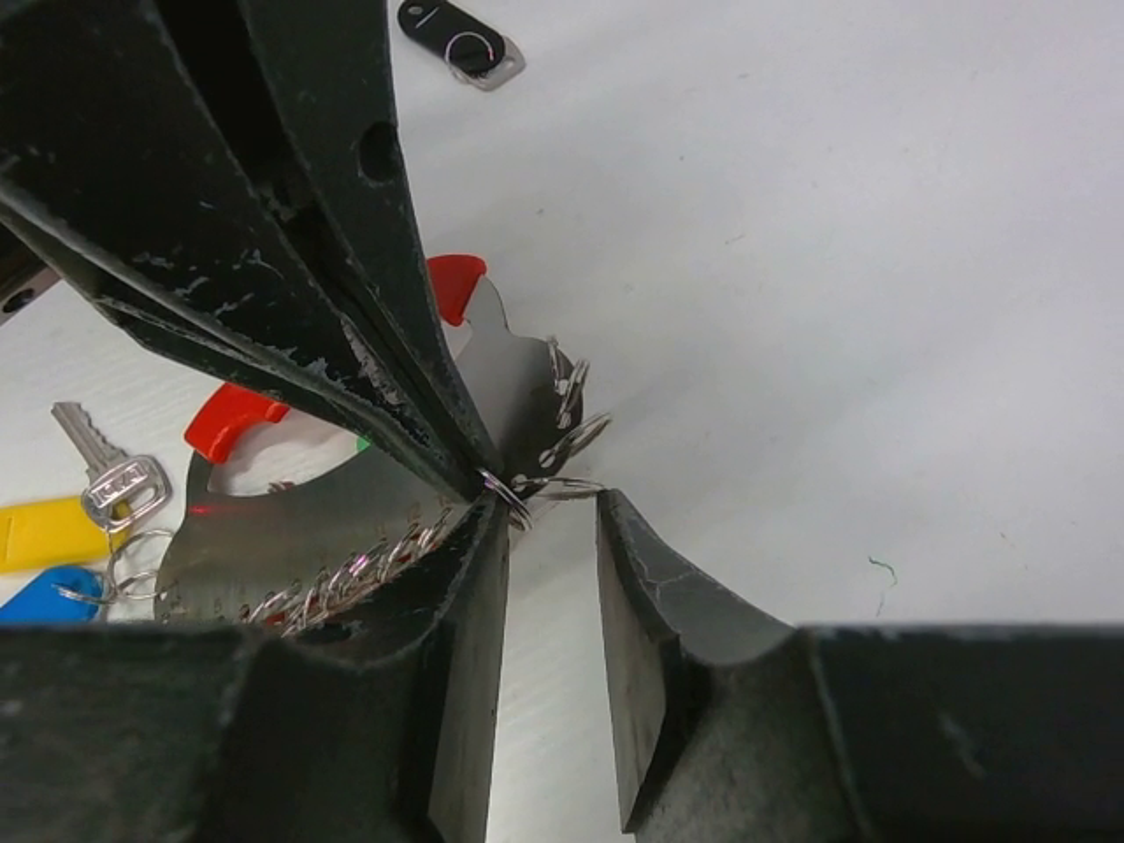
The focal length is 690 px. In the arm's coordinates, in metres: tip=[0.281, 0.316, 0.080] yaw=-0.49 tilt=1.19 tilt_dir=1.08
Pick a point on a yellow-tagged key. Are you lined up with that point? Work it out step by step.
Yellow-tagged key: pixel (44, 534)
Spot straight below the gripper: (550, 542)
Error right in the picture ≈ -0.158 m
Error up in the picture ≈ 0.001 m
Picture right, in the arm's axes = (cos(yaw), sin(yaw)) = (cos(-0.49), sin(-0.49)) = (0.882, -0.471)
Picture up, in the arm's axes = (-sin(yaw), cos(yaw)) = (0.471, 0.882)
Move = error right × picture right + error up × picture up = -0.158 × (0.882, -0.471) + 0.001 × (0.471, 0.882) = (-0.139, 0.075) m
Goal = tip + move = (0.281, 0.316) + (-0.139, 0.075) = (0.142, 0.391) m
Distance to move = √((-0.139)² + 0.075²) = 0.158 m
Lined up (within 0.02 m)? 0.158 ≥ 0.02, so no
